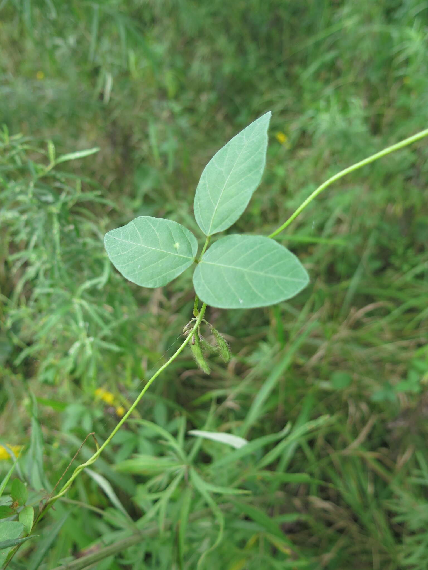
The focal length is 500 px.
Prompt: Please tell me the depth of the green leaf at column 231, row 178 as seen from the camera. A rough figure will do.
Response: 0.25 m

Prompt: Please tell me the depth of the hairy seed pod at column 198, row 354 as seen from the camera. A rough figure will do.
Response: 0.27 m

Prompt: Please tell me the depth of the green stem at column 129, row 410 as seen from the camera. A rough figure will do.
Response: 0.28 m

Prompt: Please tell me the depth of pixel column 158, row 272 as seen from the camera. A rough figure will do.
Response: 0.24 m

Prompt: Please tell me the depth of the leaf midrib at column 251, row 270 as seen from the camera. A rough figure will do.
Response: 0.22 m

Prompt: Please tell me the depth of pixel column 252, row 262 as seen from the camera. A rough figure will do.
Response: 0.22 m

